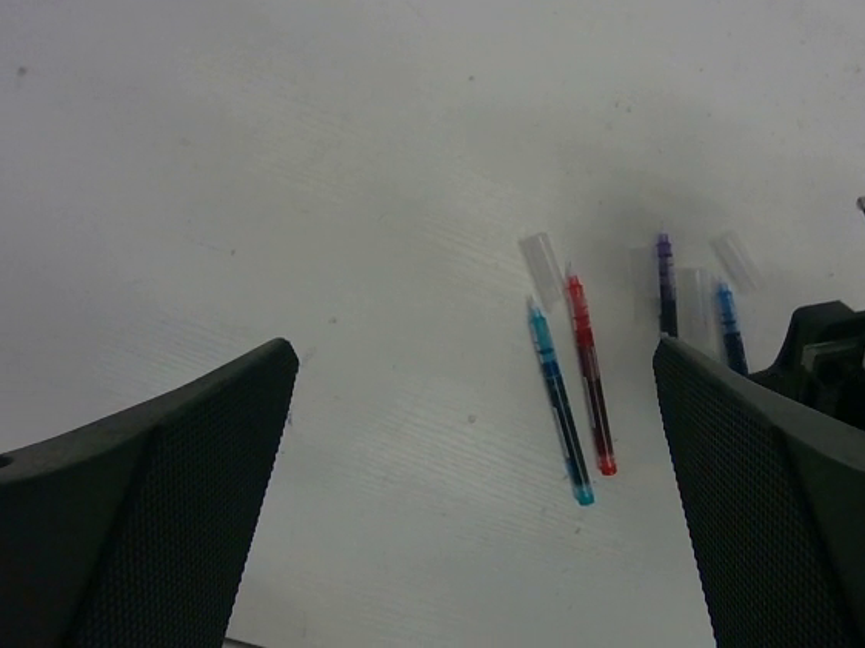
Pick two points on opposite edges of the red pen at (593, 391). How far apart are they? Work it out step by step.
Actual size ~ 11.9 cm
Endpoints: (572, 269), (608, 474)
Size in pixels = sqrt((608 - 572)**2 + (474 - 269)**2) = 208 px
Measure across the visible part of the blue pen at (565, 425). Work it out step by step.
Actual size ~ 12.1 cm
Endpoints: (532, 298), (586, 504)
Size in pixels = sqrt((586 - 532)**2 + (504 - 298)**2) = 213 px
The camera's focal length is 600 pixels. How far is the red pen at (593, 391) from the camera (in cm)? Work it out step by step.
Distance from the camera = focal length * actual size / size in pixels = 600 * 11.9 / 208 = 34.3 cm
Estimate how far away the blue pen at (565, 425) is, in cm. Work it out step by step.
Distance from the camera = focal length * actual size / size in pixels = 600 * 12.1 / 213 = 34.1 cm
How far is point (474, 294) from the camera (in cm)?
33.5
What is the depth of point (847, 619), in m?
0.07
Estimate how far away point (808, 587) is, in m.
0.08
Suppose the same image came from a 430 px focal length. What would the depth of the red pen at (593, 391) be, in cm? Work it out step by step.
Distance from the camera = focal length * actual size / size in pixels = 430 * 11.9 / 208 = 24.6 cm
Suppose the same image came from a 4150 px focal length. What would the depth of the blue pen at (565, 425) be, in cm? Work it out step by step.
Distance from the camera = focal length * actual size / size in pixels = 4150 * 12.1 / 213 = 235.8 cm
